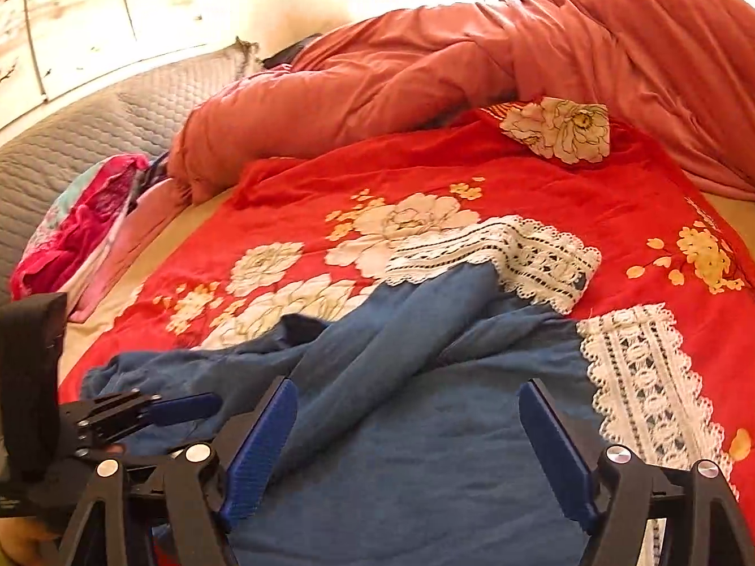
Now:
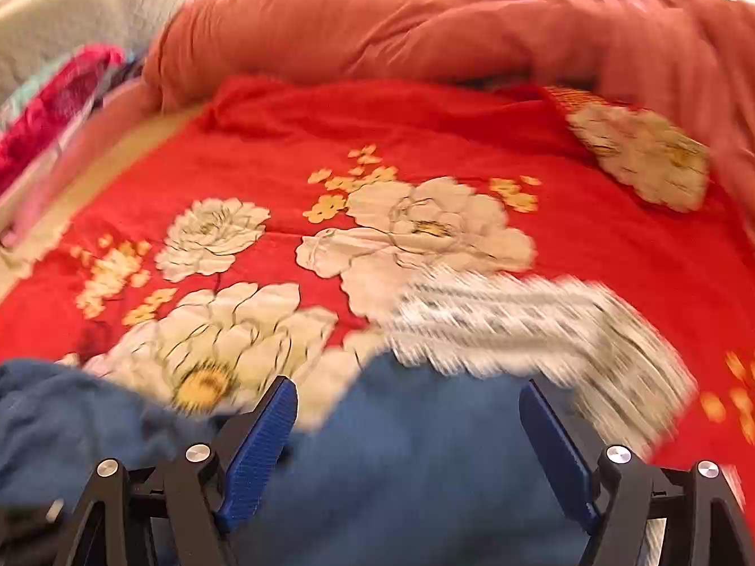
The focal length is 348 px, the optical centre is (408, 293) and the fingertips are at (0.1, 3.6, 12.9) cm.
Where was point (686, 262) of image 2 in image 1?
[603, 191]
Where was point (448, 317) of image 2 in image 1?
[417, 258]
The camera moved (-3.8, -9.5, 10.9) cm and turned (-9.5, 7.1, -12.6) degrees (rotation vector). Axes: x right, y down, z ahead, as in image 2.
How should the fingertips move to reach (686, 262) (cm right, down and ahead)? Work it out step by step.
Same point in image 1: (603, 191)
Lens distortion: too large to triangulate
Depth ≈ 23.0 cm
Right of the camera ≈ 24.2 cm
Down from the camera ≈ -2.7 cm
From the fingertips = (right, down, depth) − fingertips = (24.2, -2.7, 23.0) − (0.1, 3.6, 12.9) = (24.1, -6.3, 10.1) cm
Between the fingers? no
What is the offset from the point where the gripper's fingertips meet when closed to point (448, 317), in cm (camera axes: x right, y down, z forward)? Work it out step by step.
Same point in image 1: (417, 258)
Lens distortion: small
With the camera's turn undone = (417, 258) rotated by (9.5, -7.1, 12.6) degrees = (388, 196)
Shift in y = 196 − 317 = -121 px
Pixels from centre = 196 − 293 = -97 px
Depth = (focal length × move down − pixels from centre × move ahead) / shift = (348 × (-9.5) − (-97) × 10.9) / (-121) = (-3306 − (-1057.3)) / (-121) = -2248.7 / (-121) = 18.6 cm
Right of the camera = (x − centre x) × depth / focal length = (448 − 408) × 18.6 / 348 = 2.1 cm
Down from the camera = (y − centre y) × depth / focal length = (317 − 293) × 18.6 / 348 = 1.3 cm
From the fingertips = (right, down, depth) − fingertips = (2.1, 1.3, 18.6) − (0.1, 3.6, 12.9) = (2.0, -2.3, 5.7) cm
Between the fingers? no
